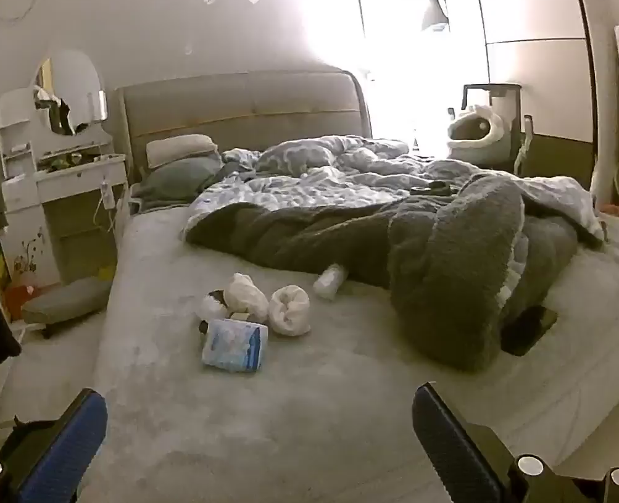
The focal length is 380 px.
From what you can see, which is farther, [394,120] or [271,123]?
[394,120]

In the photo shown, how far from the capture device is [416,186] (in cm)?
137.0

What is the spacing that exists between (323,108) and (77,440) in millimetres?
2371

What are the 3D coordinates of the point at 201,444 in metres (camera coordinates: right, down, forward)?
(-0.095, 0.176, 0.305)

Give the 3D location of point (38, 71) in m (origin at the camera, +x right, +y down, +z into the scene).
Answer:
(-1.505, -1.090, 1.595)

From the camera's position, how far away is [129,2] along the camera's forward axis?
5.658 ft

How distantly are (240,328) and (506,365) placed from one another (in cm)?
32.3

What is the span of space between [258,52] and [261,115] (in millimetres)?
482

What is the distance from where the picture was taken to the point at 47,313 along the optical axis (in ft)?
4.293

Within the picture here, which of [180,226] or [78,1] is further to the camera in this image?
[78,1]

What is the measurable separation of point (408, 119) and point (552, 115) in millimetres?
1151

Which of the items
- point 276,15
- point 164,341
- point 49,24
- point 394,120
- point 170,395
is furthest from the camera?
point 394,120

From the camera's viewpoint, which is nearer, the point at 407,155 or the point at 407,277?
the point at 407,277

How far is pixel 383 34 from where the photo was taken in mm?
2480

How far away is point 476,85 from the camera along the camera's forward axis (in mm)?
2135

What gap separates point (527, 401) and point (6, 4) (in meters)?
2.789

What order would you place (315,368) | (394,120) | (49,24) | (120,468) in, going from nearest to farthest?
1. (120,468)
2. (315,368)
3. (49,24)
4. (394,120)

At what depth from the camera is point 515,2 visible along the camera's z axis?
1.688 meters

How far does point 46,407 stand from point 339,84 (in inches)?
92.15

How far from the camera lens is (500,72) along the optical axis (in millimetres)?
1996

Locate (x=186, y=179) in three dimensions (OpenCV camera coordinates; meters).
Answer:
(-0.505, -0.303, 1.501)

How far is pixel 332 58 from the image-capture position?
7.781ft

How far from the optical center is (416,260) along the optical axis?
43.3cm
